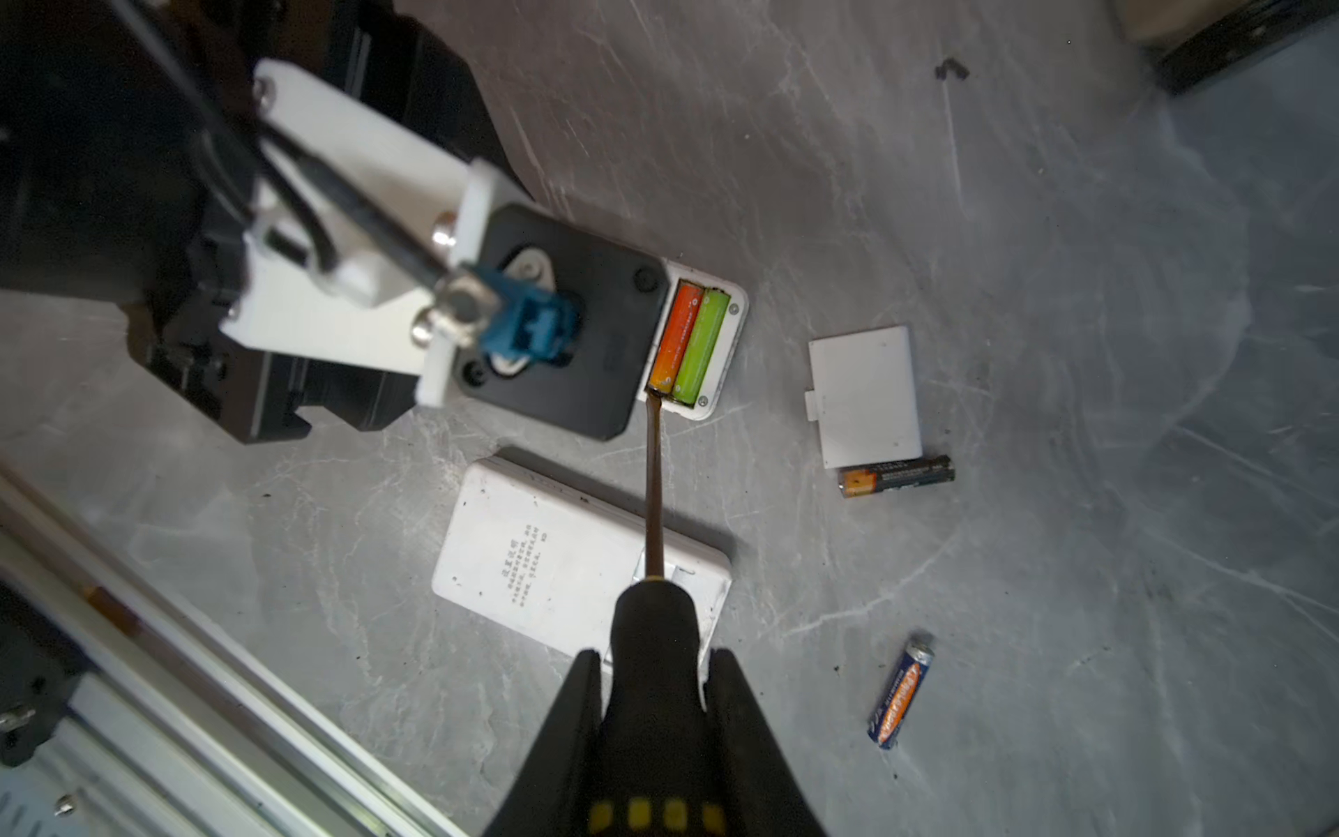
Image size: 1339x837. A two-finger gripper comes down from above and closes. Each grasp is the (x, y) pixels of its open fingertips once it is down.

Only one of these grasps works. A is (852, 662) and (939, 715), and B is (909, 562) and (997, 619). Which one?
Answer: A

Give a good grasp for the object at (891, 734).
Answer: [[861, 670], [930, 704]]

